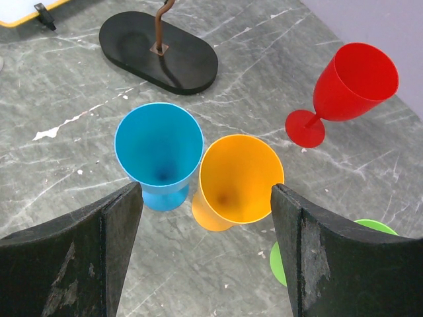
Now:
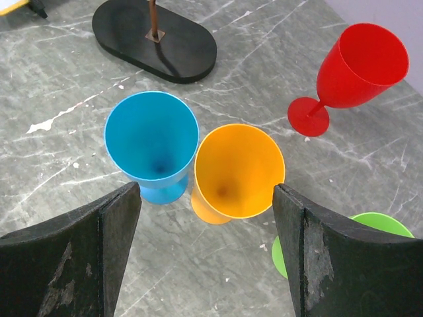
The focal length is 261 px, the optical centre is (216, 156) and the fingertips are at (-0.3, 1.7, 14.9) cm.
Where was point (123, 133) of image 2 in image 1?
[131, 142]
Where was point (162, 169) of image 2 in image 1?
[164, 177]
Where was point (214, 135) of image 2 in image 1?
[217, 145]
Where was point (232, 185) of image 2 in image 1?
[232, 193]
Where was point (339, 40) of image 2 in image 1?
[334, 58]
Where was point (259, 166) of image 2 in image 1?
[259, 175]
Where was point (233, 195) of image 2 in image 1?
[234, 203]
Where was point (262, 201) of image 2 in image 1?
[262, 207]
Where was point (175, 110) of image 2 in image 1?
[180, 120]
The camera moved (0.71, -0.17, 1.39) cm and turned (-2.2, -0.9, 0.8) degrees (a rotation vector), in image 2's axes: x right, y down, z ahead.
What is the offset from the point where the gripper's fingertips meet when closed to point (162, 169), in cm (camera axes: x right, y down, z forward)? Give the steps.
In image 1: (164, 177)
Lens distortion: small
Without the rotation = (164, 177) rotated by (2.2, 0.9, -0.8) degrees = (169, 168)
Shift in x = 169 - 162 = 7 px, too small to triangulate
Depth by eye: about 33.6 cm
Right of the camera = (x - centre x) * depth / focal length = (162 - 216) * 33.6 / 261 = -7.0 cm
Down from the camera = (y - centre y) * depth / focal length = (169 - 156) * 33.6 / 261 = 1.7 cm
From the fingertips = (right, down, depth) - fingertips = (-7.0, 1.7, 33.6) - (-0.3, 1.7, 14.9) = (-6.7, 0.0, 18.7) cm
If I closed now, would that point be between the fingertips? no
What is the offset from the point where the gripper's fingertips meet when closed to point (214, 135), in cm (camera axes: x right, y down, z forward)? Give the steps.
In image 1: (217, 145)
Lens distortion: small
Without the rotation = (217, 145) rotated by (2.2, 0.9, -0.8) degrees = (221, 135)
Shift in x = 221 - 214 = 7 px, too small to triangulate
Depth by eye: about 24.0 cm
Right of the camera = (x - centre x) * depth / focal length = (214 - 216) * 24.0 / 261 = -0.2 cm
Down from the camera = (y - centre y) * depth / focal length = (135 - 156) * 24.0 / 261 = -1.9 cm
From the fingertips = (right, down, depth) - fingertips = (-0.2, -1.9, 24.0) - (-0.3, 1.7, 14.9) = (0.1, -3.6, 9.1) cm
If I closed now, would that point be between the fingertips? no
